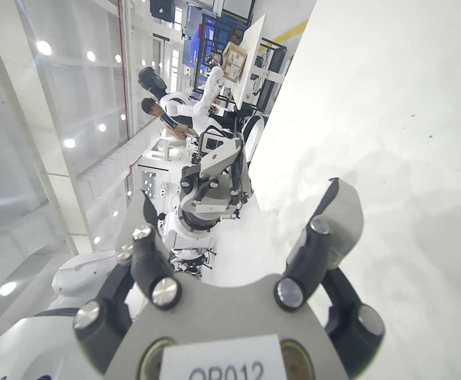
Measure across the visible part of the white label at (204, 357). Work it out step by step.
True span ≈ 3.2 cm
Endpoints: (162, 357), (282, 357)
Span in the image = 282 − 162 = 120 px
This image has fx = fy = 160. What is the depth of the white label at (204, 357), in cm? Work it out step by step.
Depth = focal length × true span ÷ span in the image = 160 × 3.2 ÷ 120 = 4.3 cm
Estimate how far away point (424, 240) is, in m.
0.128
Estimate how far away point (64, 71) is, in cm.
253.5
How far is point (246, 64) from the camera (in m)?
1.319
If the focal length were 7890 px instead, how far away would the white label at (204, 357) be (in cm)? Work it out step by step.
Depth = focal length × true span ÷ span in the image = 7890 × 3.2 ÷ 120 = 210.4 cm
